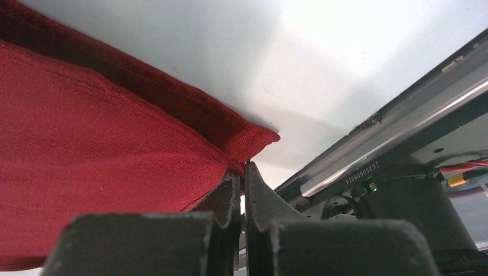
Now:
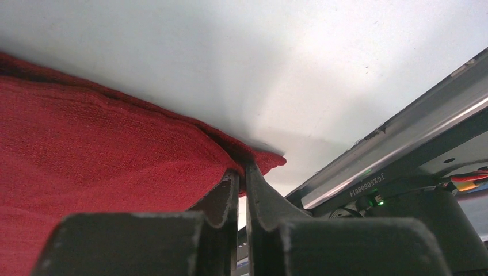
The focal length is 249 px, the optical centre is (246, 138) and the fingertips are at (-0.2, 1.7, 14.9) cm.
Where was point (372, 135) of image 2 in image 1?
[369, 125]
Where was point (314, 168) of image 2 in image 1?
[313, 152]
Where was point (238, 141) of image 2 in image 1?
[235, 113]
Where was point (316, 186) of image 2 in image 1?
[315, 174]
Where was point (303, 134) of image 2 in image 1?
[304, 116]
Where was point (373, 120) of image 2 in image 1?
[369, 106]
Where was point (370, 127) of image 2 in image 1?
[365, 114]
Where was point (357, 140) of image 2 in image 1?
[354, 125]
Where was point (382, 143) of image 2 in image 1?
[379, 133]
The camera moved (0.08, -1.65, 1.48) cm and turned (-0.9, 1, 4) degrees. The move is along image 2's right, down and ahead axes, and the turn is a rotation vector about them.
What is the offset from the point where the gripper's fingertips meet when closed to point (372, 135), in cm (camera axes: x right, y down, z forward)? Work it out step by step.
Match in image 1: (369, 125)
Lens distortion: small
With the camera's turn undone = (369, 125) rotated by (0.9, -1, -4) degrees = (362, 113)
Parallax in y = 113 - 135 = -22 px
Pixels from centre = 113 - 138 = -25 px
Depth = (focal length × move down - pixels from centre × move ahead) / parallax = (249 × (-1.65) - (-25) × 1.48) / (-22) = (-410.85 - (-37)) / (-22) = -373.85 / (-22) = 17.0 cm
Right of the camera = (x - centre x) × depth / focal length = (372 - 246) × 17.0 / 249 = 8.6 cm
Down from the camera = (y - centre y) × depth / focal length = (135 - 138) × 17.0 / 249 = -0.2 cm
From the fingertips = (right, down, depth) - fingertips = (8.6, -0.2, 17.0) - (-0.2, 1.7, 14.9) = (8.8, -1.9, 2.1) cm
Between the fingers? no
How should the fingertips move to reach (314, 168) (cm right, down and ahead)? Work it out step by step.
Match in image 1: (313, 152)
Lens distortion: small
With the camera's turn undone = (313, 152) rotated by (0.9, -1, -4) degrees = (309, 143)
Parallax in y = 143 - 168 = -25 px
Pixels from centre = 143 - 138 = 5 px
Depth = (focal length × move down - pixels from centre × move ahead) / parallax = (249 × (-1.65) - 5 × 1.48) / (-25) = (-410.85 - 7.4) / (-25) = -418.25 / (-25) = 16.7 cm
Right of the camera = (x - centre x) × depth / focal length = (314 - 246) × 16.7 / 249 = 4.6 cm
Down from the camera = (y - centre y) × depth / focal length = (168 - 138) × 16.7 / 249 = 2.0 cm
From the fingertips = (right, down, depth) - fingertips = (4.6, 2.0, 16.7) - (-0.2, 1.7, 14.9) = (4.8, 0.3, 1.8) cm
Between the fingers? maybe
